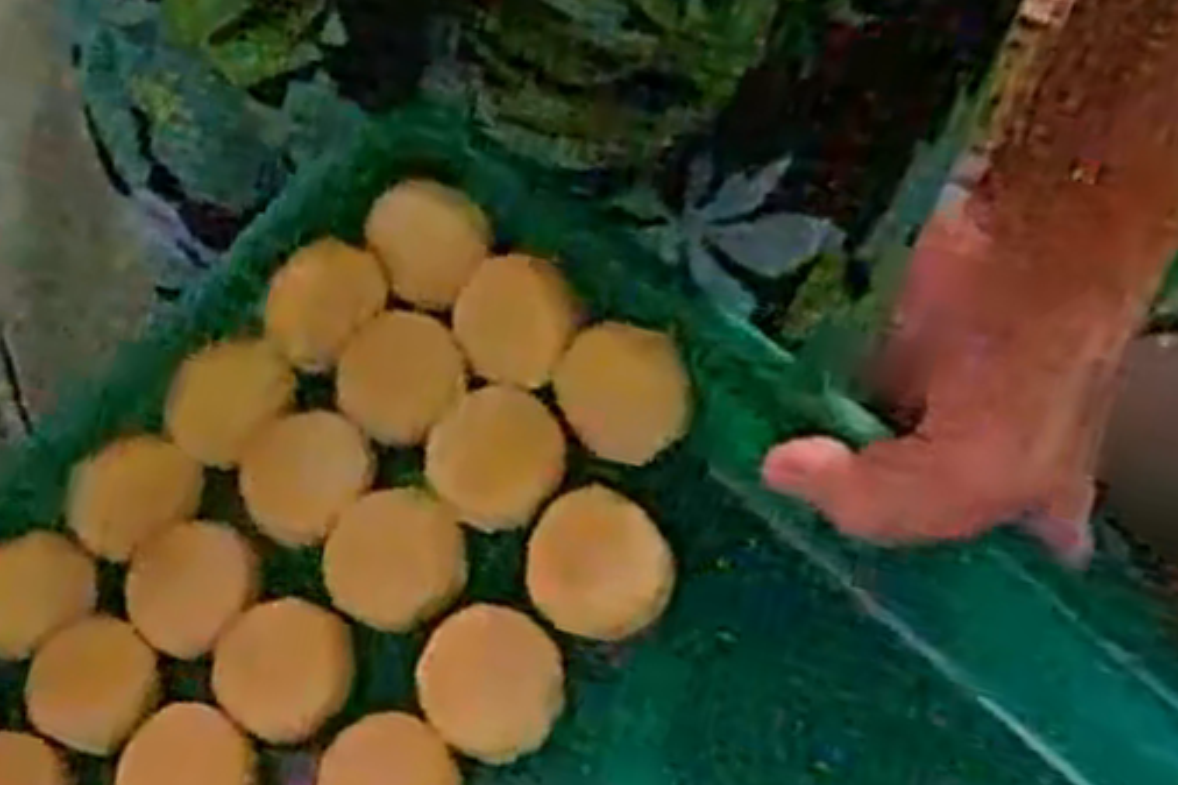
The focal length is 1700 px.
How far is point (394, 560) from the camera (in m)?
0.472
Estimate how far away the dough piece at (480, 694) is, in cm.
45.2
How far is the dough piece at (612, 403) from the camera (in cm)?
46.8
